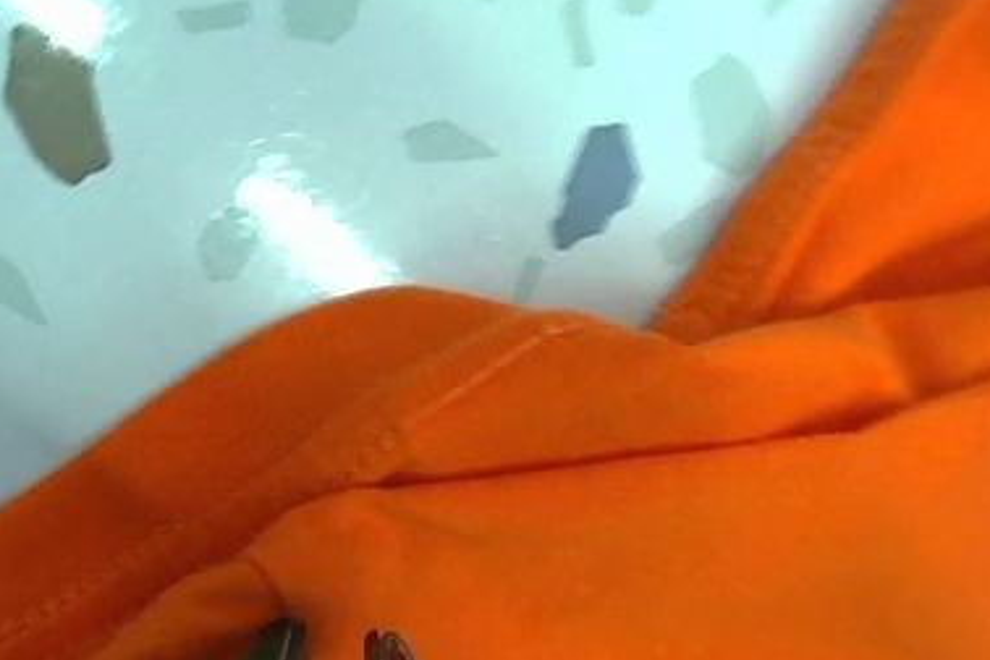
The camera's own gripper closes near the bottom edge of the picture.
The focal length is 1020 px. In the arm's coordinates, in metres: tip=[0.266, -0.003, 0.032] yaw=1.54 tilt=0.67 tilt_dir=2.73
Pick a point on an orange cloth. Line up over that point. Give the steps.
Orange cloth: at (826, 564)
Spot straight below the gripper: (321, 628)
Error right in the image ~ 0.095 m
Error up in the image ~ 0.001 m
Image right, in the arm's axes = (cos(yaw), sin(yaw)) = (cos(1.54), sin(1.54)) = (0.031, 1.000)
Image up, in the arm's axes = (-sin(yaw), cos(yaw)) = (-1.000, 0.031)
Move = error right * image right + error up * image up = 0.095 * (0.031, 1.000) + 0.001 * (-1.000, 0.031) = (0.002, 0.095) m
Goal = tip + move = (0.266, -0.003) + (0.002, 0.095) = (0.268, 0.092) m
Distance to move = sqrt(0.002**2 + 0.095**2) = 0.095 m
Lined up before the move (within 0.02 m)? 0.095 >= 0.02, so no
